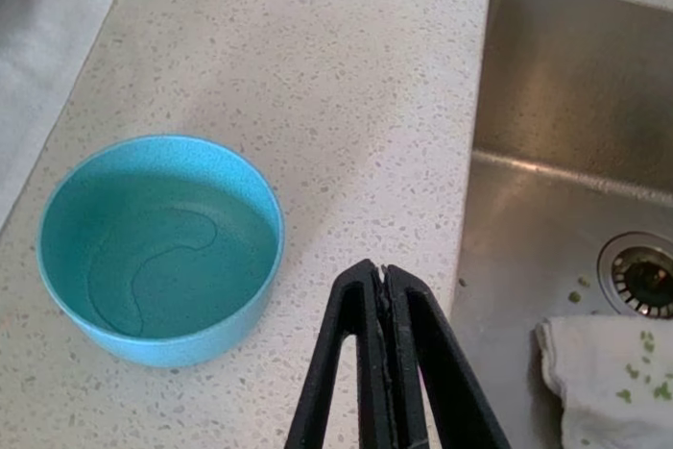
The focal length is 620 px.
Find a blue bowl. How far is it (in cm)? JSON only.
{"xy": [160, 247], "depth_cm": 33.9}
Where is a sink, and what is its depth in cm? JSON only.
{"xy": [665, 137], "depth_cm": 62.7}
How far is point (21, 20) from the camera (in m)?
0.400
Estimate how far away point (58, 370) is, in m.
0.314
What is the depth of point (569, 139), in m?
0.652
